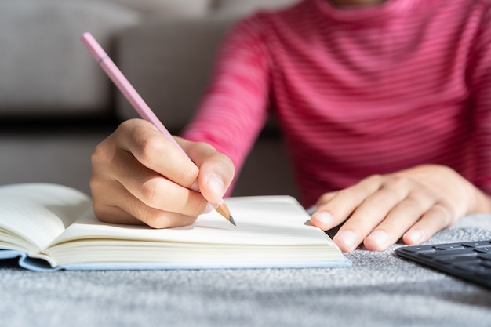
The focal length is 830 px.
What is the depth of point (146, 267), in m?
0.461
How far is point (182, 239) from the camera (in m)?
0.466
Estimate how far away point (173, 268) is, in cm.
46.1
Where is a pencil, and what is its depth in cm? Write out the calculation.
Location: (139, 104)
Edges: (84, 34), (236, 225)
Span in the image = √((236 − 84)² + (225 − 34)²) = 244 px
Real span ≈ 15.5 cm
Distance from the camera = focal length × real span / span in the image = 830 × 15.5 / 244 = 52.7 cm
